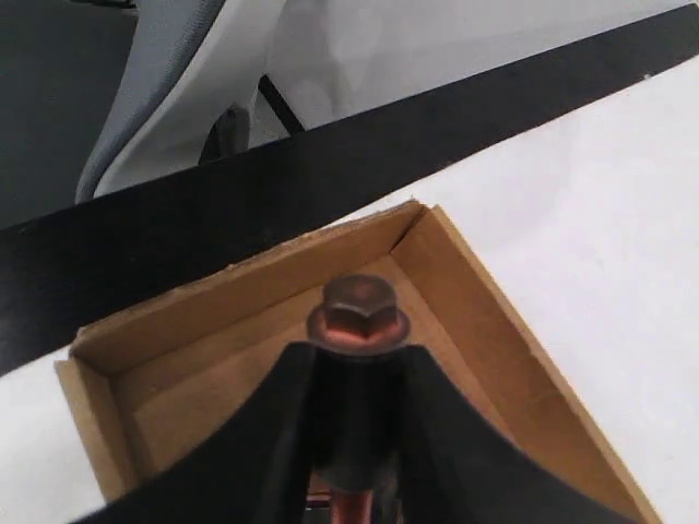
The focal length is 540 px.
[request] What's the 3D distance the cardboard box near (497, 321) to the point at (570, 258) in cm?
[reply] ~9.0 cm
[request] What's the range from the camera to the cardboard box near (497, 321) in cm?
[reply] Close to 22.4 cm.
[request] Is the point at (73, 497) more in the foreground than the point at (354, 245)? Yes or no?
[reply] Yes
